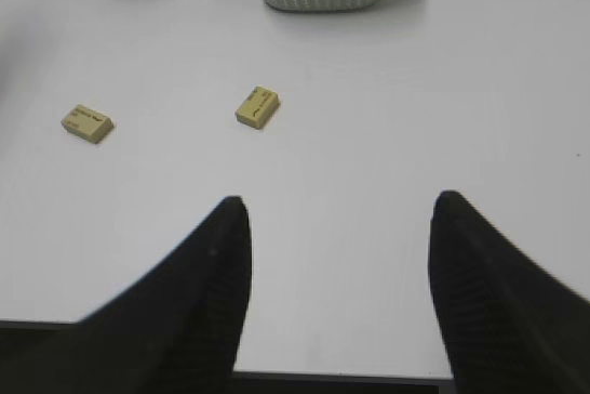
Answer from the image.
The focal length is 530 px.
How long is the yellow eraser located at (90,125) physically in cm?
Answer:
3 centimetres
What's the range from the camera to the yellow eraser located at (90,125) in cm?
Answer:
40 centimetres
Is the breadth of the yellow eraser located at (90,125) smaller than 1.1 centimetres?
Answer:
no
